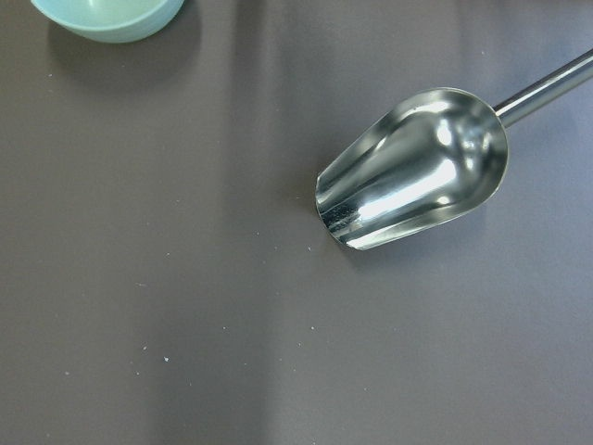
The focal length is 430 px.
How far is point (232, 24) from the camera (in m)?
0.374
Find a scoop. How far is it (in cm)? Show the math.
Pixel: (416, 168)
Edges: (439, 88), (482, 202)
Span in the image = sqrt((482 - 439)^2 + (202 - 88)^2) = 122 px
True span ≈ 9.4 cm
Distance from the camera = focal length * true span / span in the image = 430 * 9.4 / 122 = 33.1 cm
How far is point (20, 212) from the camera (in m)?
0.356
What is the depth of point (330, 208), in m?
0.343
